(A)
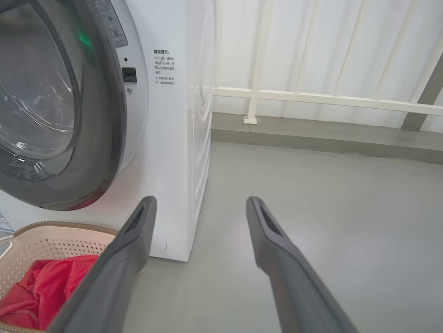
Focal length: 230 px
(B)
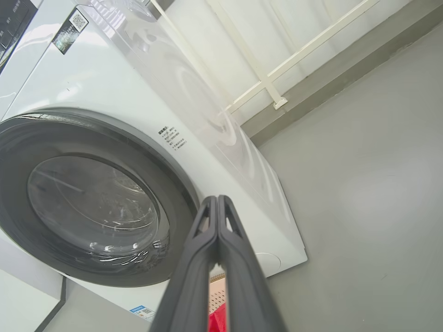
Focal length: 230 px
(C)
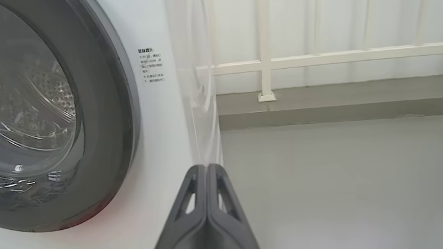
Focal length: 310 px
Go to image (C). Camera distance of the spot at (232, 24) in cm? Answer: 136.4 cm from the camera.
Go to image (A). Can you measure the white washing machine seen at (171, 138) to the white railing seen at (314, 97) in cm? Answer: Close to 110.8 cm.
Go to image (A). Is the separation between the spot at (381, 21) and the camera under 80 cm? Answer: No.
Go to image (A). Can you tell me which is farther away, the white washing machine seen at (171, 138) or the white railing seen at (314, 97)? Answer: The white railing is more distant.
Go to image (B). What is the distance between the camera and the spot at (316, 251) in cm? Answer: Close to 60.2 cm.
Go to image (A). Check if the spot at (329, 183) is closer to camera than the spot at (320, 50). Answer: Yes.
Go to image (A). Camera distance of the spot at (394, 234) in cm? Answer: About 76.6 cm from the camera.
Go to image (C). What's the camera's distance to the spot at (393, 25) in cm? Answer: Roughly 137.4 cm from the viewpoint.
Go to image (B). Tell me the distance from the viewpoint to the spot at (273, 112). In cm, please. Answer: Somewhere near 130.5 cm.
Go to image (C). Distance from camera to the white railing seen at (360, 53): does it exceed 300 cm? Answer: No.
